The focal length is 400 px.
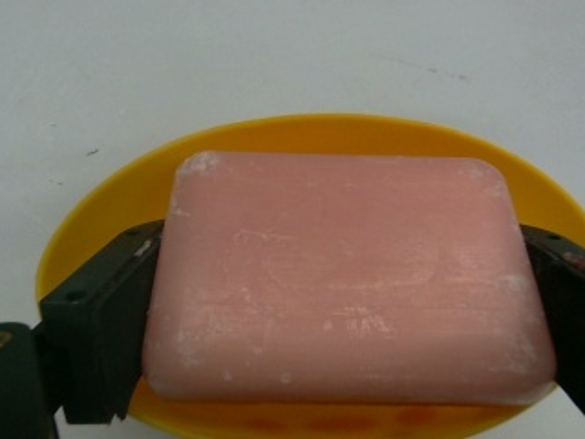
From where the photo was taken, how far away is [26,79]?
16.3 cm

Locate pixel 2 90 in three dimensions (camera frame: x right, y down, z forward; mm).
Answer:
(-117, -52, 161)

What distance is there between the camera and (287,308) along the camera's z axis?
7.1 centimetres

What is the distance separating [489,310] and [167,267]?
60 millimetres

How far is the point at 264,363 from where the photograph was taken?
0.219 ft

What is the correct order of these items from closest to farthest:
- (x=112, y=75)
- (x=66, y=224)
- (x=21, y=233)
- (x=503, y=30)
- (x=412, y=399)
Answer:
(x=412, y=399) → (x=66, y=224) → (x=21, y=233) → (x=112, y=75) → (x=503, y=30)

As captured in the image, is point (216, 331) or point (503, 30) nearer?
point (216, 331)

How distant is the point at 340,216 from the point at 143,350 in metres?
0.04

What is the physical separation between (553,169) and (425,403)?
0.14m

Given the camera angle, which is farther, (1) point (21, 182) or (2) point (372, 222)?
(1) point (21, 182)

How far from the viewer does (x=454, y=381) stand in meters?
0.07

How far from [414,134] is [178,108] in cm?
10.2

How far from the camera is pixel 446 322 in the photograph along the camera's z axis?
7.0cm

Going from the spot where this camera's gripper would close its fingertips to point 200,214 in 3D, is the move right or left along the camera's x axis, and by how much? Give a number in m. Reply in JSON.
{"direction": "left", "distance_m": 0.029}

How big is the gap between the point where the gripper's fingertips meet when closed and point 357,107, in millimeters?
80

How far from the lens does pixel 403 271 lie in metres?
0.07

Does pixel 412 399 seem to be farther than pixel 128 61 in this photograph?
No

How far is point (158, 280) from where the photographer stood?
0.247 ft

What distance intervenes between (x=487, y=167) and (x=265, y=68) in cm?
11.6

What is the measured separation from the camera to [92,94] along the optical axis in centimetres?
16.3

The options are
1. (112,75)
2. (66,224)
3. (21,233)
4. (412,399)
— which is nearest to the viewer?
(412,399)

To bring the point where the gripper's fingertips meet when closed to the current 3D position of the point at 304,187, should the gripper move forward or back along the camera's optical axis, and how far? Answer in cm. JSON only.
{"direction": "back", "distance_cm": 3.2}

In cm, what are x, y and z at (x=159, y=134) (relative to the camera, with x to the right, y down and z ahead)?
(-5.3, -3.4, 15.8)

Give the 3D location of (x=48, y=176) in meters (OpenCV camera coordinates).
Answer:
(-0.092, -0.016, 0.150)

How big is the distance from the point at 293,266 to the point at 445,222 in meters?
0.03

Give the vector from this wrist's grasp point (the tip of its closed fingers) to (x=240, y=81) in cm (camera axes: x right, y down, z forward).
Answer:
(-3.3, -6.6, 5.5)

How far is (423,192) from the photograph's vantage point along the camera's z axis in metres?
0.08
